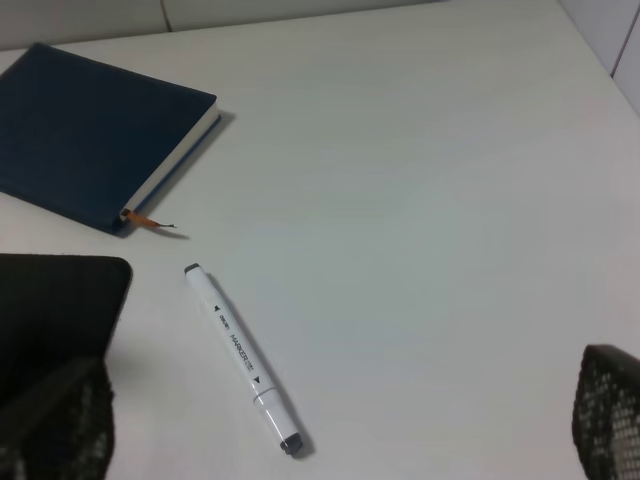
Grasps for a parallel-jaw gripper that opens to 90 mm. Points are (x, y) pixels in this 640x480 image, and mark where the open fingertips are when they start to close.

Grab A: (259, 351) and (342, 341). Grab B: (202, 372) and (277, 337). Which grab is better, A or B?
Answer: B

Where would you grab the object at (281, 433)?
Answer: [[215, 366], [264, 340]]

